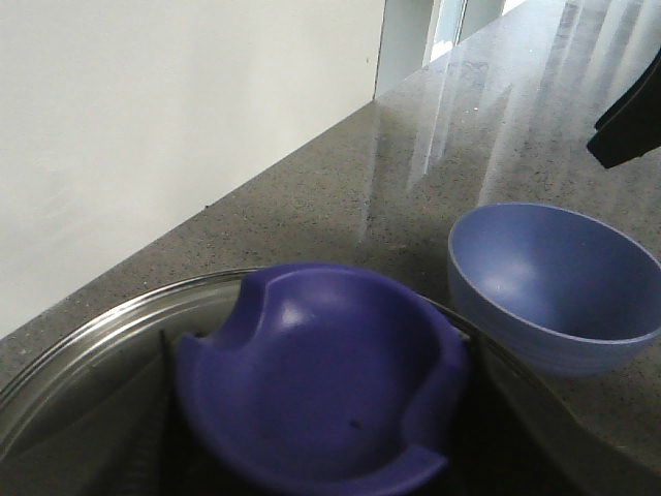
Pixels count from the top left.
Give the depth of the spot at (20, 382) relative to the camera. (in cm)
Around 14.4 centimeters.
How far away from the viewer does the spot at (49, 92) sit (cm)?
Around 31.2 centimeters.
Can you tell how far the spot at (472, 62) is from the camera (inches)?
Around 35.6 inches.
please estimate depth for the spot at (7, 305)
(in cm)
Around 33.9 centimeters.
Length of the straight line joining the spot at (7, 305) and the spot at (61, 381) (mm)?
Around 230 millimeters.
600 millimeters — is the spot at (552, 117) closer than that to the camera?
Nope.
